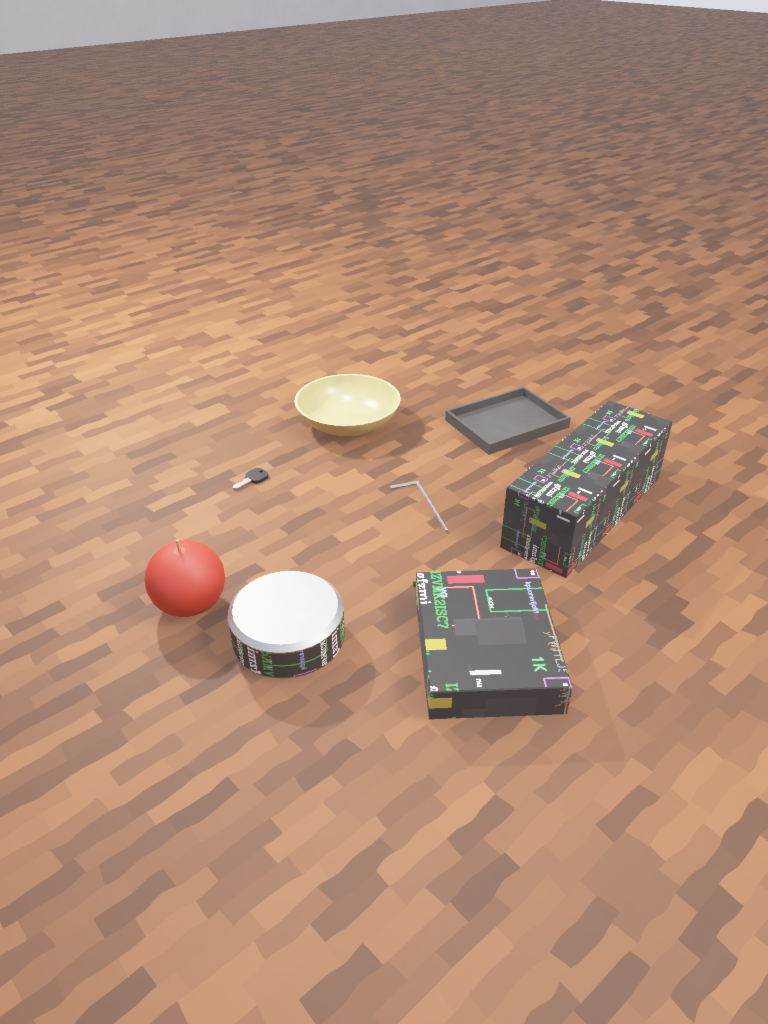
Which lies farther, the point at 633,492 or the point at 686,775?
the point at 633,492

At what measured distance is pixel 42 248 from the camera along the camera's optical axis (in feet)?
4.299

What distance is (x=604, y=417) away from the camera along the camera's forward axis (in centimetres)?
73.6

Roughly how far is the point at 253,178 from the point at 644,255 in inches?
32.97

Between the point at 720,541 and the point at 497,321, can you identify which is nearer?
the point at 720,541

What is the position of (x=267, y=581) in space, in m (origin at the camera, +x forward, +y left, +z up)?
(0.603, 0.089, -0.053)

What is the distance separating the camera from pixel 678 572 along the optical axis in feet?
2.169

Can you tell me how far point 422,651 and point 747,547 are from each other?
0.315m

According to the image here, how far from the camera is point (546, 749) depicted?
522 millimetres

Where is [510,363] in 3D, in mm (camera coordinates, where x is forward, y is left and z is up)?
(969, -155, 182)

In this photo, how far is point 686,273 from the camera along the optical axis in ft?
3.956

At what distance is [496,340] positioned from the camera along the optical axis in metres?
1.021

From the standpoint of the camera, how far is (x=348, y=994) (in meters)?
0.404

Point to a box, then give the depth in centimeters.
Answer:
(489,645), 55.7 centimeters

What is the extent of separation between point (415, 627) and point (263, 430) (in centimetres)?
33.1

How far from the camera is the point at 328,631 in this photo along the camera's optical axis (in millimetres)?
564

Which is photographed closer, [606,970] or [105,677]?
[606,970]

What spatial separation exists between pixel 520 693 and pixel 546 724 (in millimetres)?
32

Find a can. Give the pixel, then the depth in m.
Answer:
(286, 624), 0.566 m
